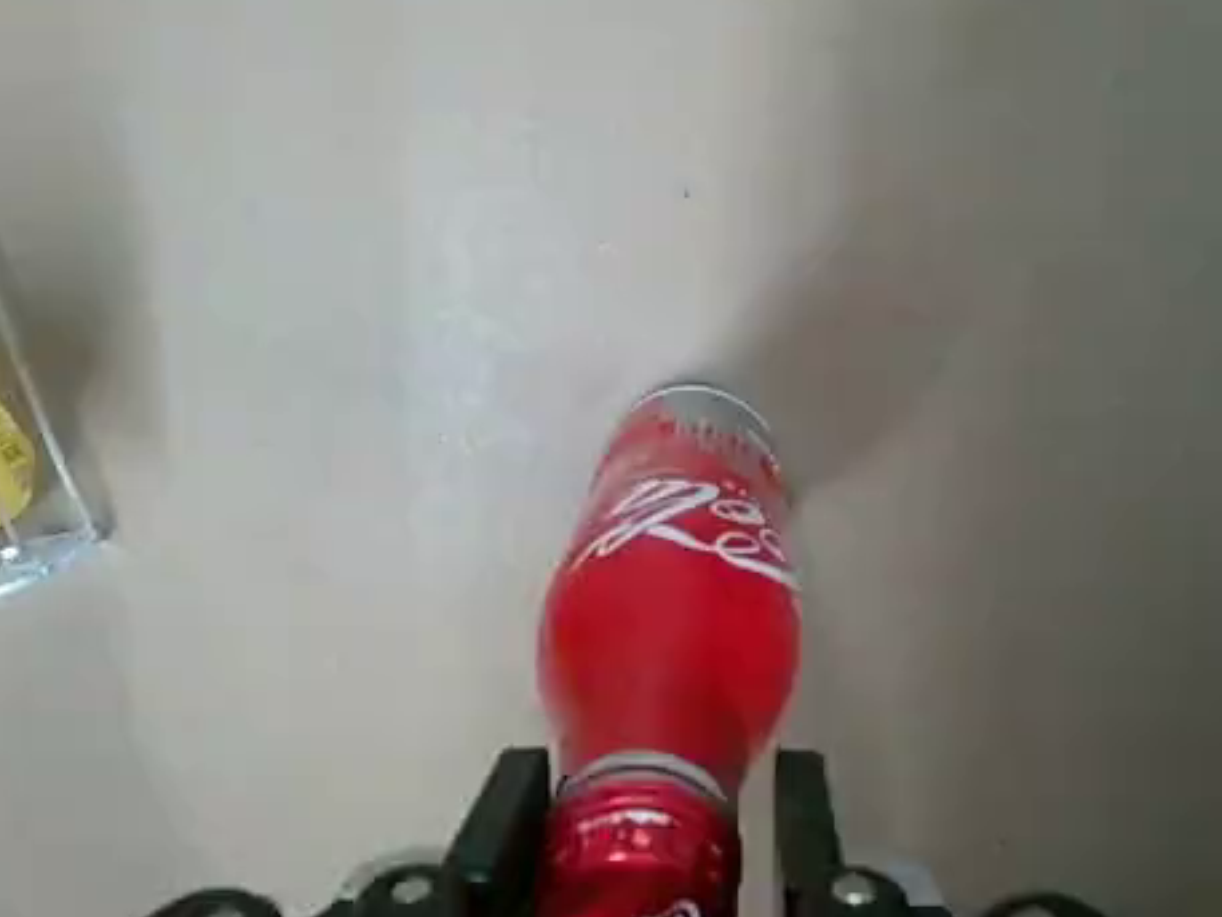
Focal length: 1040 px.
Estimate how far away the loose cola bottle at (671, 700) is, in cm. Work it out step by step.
True size ~ 4.2 cm
Opposite edges: (542, 698), (786, 702)
Size in the image = sqrt((786 - 542)**2 + (702 - 698)**2) = 244 px
Depth = focal length * true size / size in the image = 1040 * 4.2 / 244 = 17.9 cm
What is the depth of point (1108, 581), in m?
0.311
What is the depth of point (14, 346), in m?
0.312
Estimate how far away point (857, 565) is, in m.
0.315
